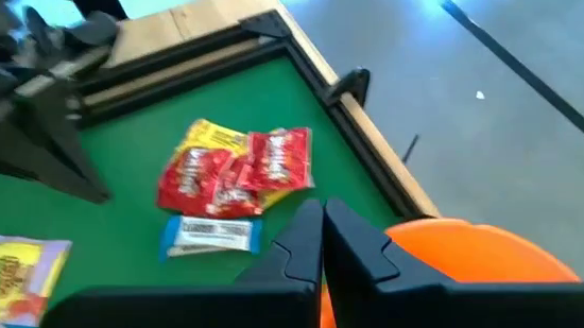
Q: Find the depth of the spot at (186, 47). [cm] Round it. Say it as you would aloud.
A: forty-eight centimetres
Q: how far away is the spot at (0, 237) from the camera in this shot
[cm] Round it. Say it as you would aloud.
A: thirty-six centimetres
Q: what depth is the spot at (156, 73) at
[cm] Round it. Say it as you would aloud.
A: forty-seven centimetres
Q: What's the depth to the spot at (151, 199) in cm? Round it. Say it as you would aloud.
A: thirty-eight centimetres
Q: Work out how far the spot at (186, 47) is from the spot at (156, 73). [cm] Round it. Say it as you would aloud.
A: six centimetres
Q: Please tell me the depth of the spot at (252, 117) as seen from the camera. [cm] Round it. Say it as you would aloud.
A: forty-four centimetres
